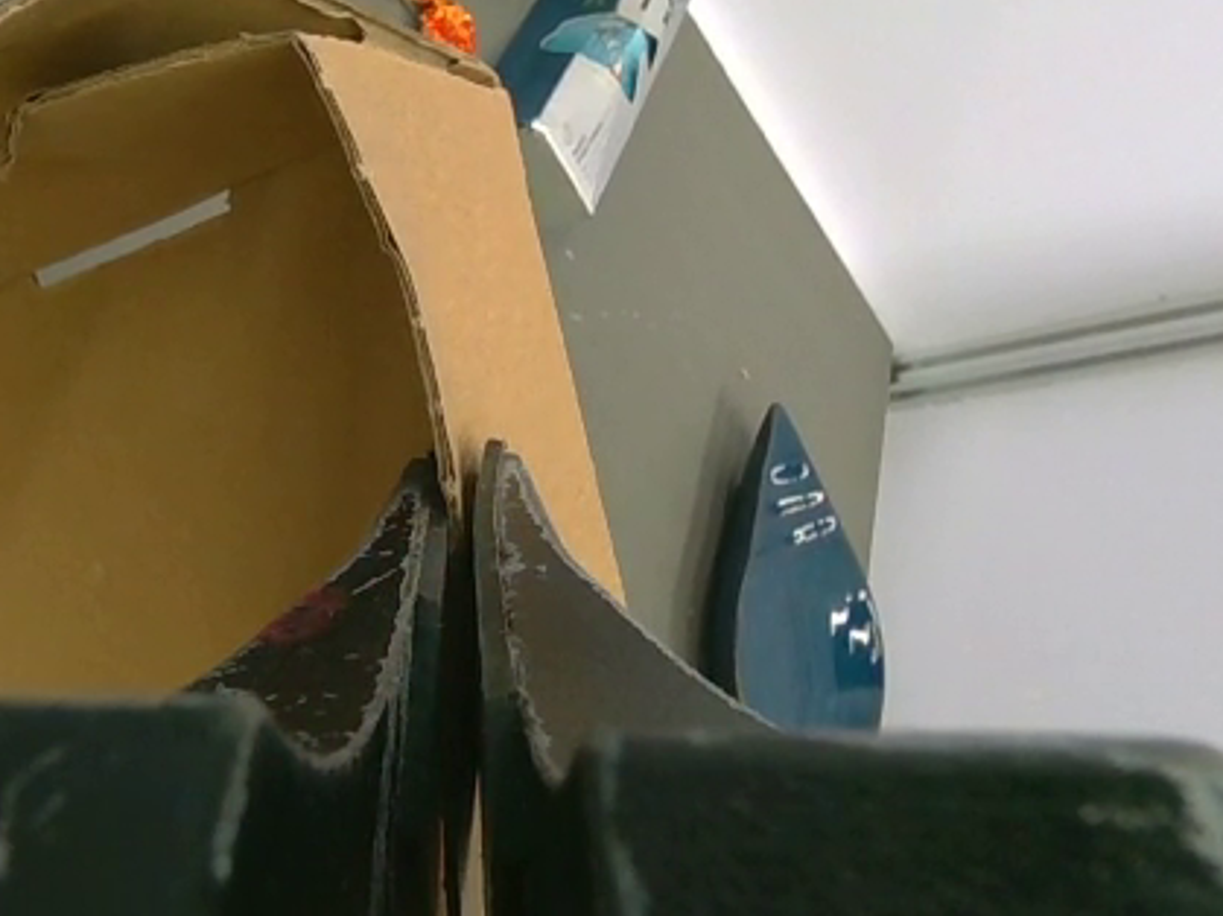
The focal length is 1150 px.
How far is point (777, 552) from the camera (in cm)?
55.0
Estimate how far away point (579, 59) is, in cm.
47.3
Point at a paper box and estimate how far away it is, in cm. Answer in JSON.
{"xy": [582, 62], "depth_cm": 47.3}
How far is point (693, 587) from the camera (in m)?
0.528
